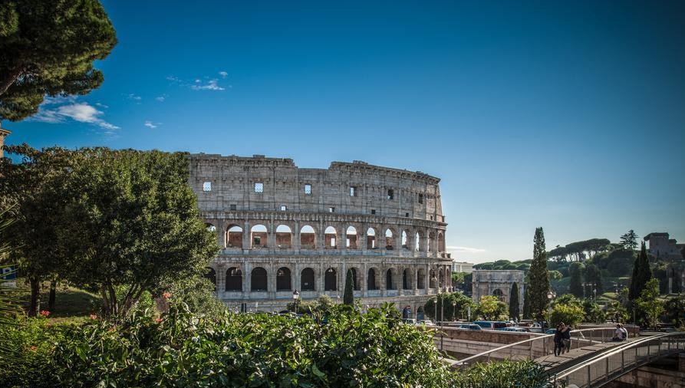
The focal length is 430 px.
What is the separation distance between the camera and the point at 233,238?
4781 cm

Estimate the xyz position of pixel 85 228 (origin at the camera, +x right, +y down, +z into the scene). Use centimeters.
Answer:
(-862, 117, 1432)

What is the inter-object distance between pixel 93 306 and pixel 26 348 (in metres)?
11.6

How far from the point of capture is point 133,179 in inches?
616

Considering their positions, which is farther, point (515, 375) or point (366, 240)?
point (366, 240)

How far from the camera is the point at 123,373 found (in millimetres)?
5494

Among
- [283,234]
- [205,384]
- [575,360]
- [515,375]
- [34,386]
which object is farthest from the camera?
[283,234]

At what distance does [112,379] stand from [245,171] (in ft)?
120

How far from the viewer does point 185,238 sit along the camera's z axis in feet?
52.8

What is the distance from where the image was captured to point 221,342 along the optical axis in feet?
20.7

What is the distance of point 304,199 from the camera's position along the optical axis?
42267 mm

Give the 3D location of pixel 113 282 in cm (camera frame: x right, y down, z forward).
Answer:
(-825, 319, 1535)

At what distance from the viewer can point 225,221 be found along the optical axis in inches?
1568

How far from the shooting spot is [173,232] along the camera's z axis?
15546mm

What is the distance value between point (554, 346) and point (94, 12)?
22.7 meters

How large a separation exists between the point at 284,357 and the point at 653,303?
115 ft

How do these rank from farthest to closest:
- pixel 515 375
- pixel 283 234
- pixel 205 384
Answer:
pixel 283 234 → pixel 515 375 → pixel 205 384

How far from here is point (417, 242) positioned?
47.8 meters

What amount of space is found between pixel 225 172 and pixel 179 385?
37034mm

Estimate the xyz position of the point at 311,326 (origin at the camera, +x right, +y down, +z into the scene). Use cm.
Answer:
(-51, 211, 684)

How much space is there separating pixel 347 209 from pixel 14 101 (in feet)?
95.8

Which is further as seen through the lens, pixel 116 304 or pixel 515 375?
pixel 116 304
